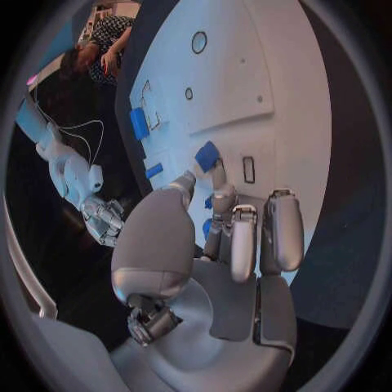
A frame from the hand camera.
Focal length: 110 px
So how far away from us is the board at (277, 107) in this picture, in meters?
about 0.063 meters
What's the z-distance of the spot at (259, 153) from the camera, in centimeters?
about 8.8 centimeters
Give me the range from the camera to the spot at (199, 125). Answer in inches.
about 4.7 inches
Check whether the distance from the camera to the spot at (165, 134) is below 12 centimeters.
no
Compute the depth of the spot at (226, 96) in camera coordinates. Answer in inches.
about 3.3 inches
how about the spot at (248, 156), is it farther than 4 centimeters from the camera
yes
